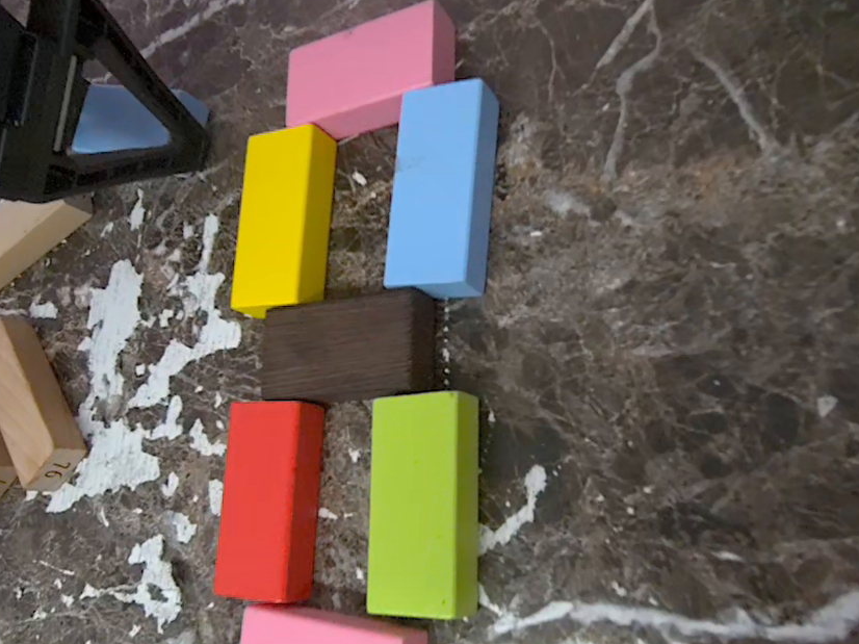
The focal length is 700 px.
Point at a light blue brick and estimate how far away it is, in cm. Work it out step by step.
Pixel: (444, 176)
Edge pixels: (433, 295), (452, 83)
Apparent span = √((452 - 433)² + (295 - 83)²) = 213 px
Actual span ≈ 6.3 cm
Depth = focal length · actual span / apparent span = 700 · 6.3 / 213 = 20.7 cm
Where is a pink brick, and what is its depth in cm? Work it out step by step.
Pixel: (355, 72)
Edge pixels: (286, 107), (455, 47)
Apparent span = √((455 - 286)² + (107 - 47)²) = 179 px
Actual span ≈ 6.4 cm
Depth = focal length · actual span / apparent span = 700 · 6.4 / 179 = 25.0 cm
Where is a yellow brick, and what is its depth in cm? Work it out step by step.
Pixel: (292, 158)
Edge pixels: (276, 306), (294, 128)
Apparent span = √((294 - 276)² + (306 - 128)²) = 179 px
Actual span ≈ 6.0 cm
Depth = focal length · actual span / apparent span = 700 · 6.0 / 179 = 23.5 cm
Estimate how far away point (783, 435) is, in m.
0.18
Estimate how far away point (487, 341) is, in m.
0.22
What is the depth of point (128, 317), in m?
0.29
